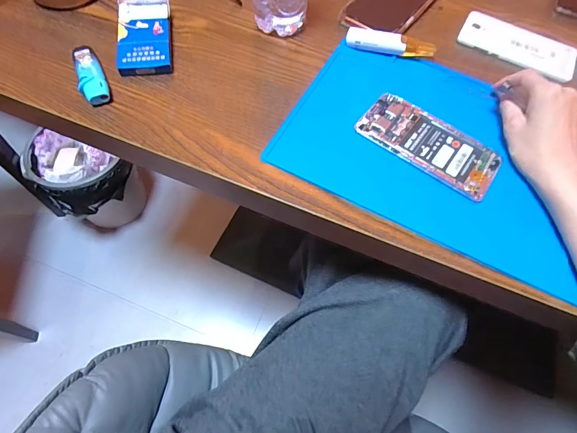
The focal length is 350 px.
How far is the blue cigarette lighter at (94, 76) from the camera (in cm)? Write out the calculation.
Edges: (78, 47), (100, 105)
Actual size across the view: about 6.6 cm
Size in pixels = sqrt((100 - 78)^2 + (105 - 47)^2) = 62 px
Distance from the camera = focal length * actual size / size in pixels = 350 * 6.6 / 62 = 37.3 cm
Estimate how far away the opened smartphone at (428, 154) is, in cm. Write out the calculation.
Edges: (369, 108), (493, 180)
Actual size across the view: about 14.8 cm
Size in pixels = sqrt((493 - 369)^2 + (180 - 108)^2) = 143 px
Distance from the camera = focal length * actual size / size in pixels = 350 * 14.8 / 143 = 36.2 cm
